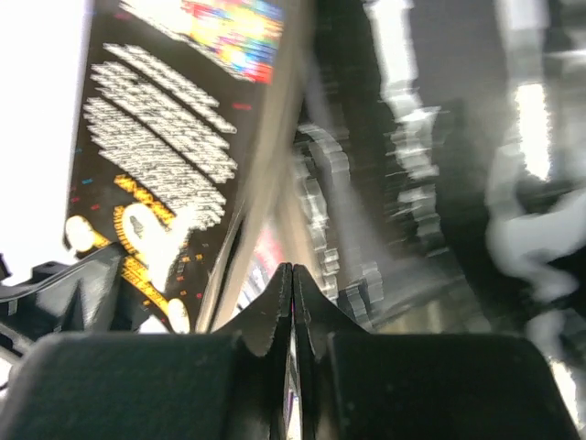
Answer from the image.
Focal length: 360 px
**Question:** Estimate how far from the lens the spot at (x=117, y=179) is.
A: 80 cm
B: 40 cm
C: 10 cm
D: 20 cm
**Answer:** D

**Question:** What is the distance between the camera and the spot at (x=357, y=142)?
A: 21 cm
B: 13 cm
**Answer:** B

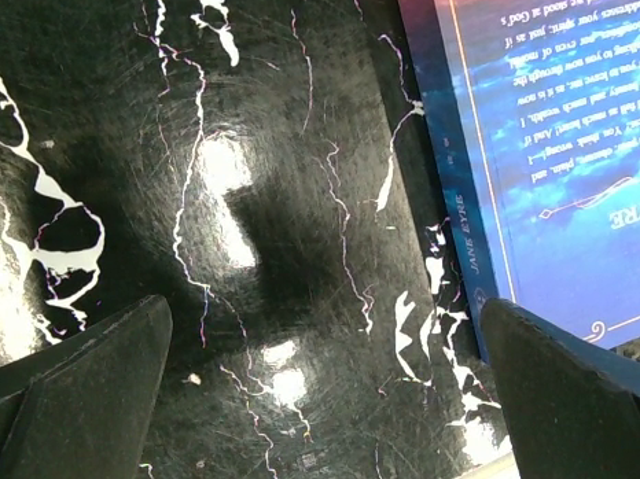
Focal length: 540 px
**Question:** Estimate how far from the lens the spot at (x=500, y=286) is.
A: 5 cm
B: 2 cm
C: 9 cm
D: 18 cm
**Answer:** D

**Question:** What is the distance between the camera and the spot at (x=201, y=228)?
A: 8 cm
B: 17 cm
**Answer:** B

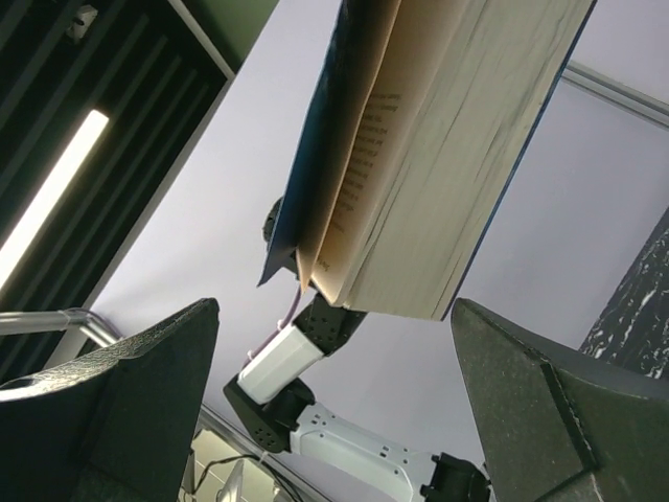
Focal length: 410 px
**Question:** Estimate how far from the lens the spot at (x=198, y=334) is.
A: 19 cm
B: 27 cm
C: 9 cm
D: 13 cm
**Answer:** D

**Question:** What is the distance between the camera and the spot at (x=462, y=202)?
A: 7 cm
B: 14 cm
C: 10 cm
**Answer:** B

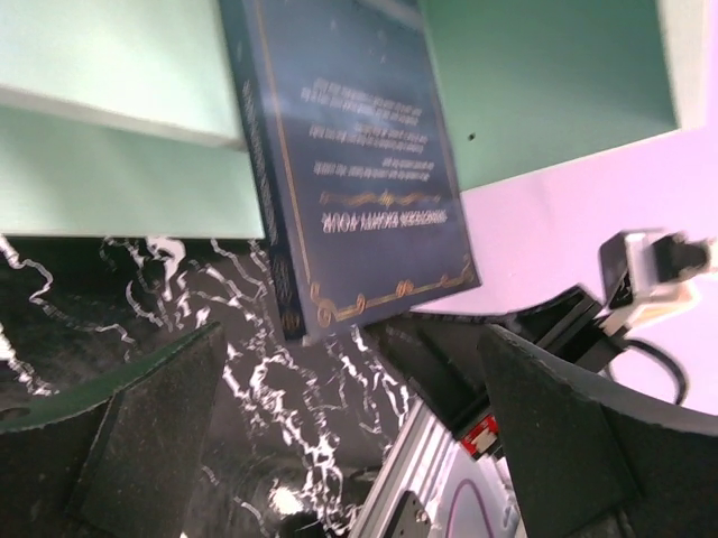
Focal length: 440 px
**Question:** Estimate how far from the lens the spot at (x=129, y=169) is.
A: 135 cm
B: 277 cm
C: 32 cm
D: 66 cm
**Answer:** C

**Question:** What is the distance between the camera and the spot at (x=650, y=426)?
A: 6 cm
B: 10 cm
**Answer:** A

